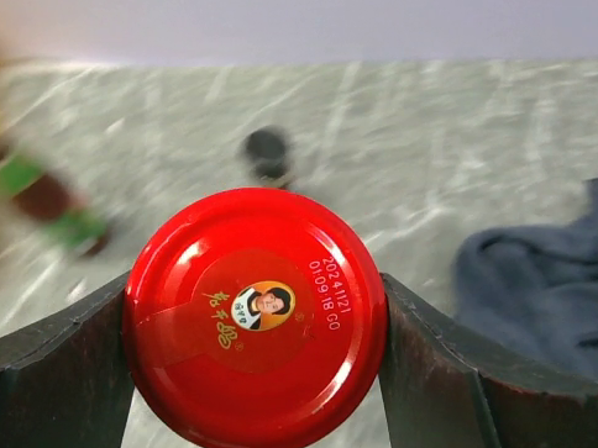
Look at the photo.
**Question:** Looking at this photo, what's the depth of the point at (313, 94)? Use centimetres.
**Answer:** 55.4 cm

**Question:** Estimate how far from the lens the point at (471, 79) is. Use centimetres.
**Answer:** 55.4 cm

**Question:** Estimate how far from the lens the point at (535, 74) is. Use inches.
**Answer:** 21.8 in

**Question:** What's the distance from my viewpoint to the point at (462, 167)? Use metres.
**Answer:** 0.505 m

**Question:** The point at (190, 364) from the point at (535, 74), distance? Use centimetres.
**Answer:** 56.4 cm

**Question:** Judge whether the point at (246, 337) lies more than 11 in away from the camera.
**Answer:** No

